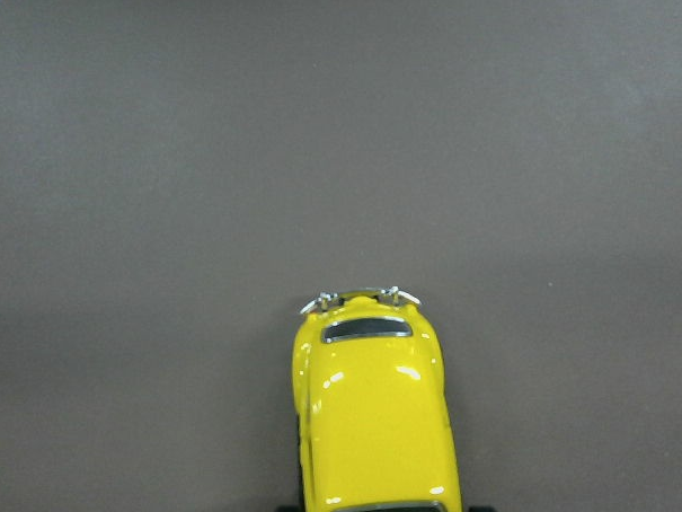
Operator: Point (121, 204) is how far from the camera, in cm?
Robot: about 21.7cm
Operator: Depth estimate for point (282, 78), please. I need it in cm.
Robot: about 25.4cm
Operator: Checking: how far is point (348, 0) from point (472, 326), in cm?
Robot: about 19.8cm
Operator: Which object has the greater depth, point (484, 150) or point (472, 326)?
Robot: point (484, 150)
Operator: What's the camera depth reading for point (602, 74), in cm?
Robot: about 25.0cm
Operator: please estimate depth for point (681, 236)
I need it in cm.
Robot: about 20.3cm
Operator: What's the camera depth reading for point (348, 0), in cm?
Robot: about 28.5cm
